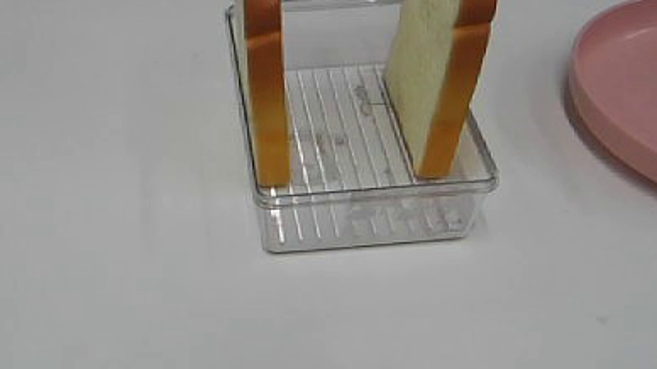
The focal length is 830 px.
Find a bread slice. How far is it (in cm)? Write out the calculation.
Location: (261, 56)
Endpoints: (238, 53), (282, 50)
Span in pixels = √((282 − 238)² + (53 − 50)²) = 44 px
Physical span ≈ 2.4 cm
Depth = focal length × physical span / span in pixels = 830 × 2.4 / 44 = 45.3 cm
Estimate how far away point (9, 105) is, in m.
0.570
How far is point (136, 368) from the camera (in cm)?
43.0
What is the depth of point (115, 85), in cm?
58.5
